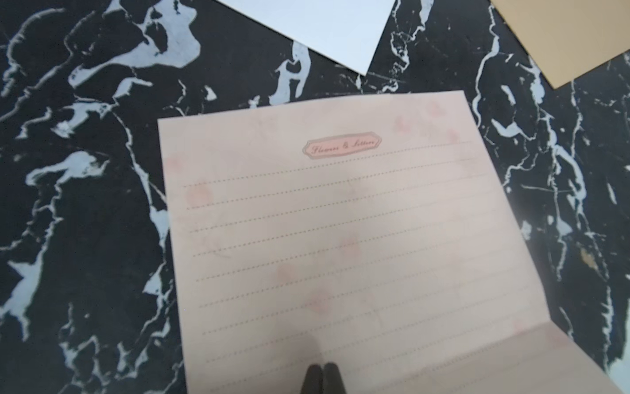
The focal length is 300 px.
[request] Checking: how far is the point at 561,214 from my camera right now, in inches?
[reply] 5.3
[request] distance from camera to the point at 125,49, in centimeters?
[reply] 12.1
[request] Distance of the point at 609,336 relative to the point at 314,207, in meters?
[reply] 0.135
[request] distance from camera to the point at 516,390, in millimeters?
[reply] 105
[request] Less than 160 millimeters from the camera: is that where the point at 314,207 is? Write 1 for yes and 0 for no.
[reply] 1
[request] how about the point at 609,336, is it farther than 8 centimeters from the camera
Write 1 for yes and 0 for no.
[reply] 1
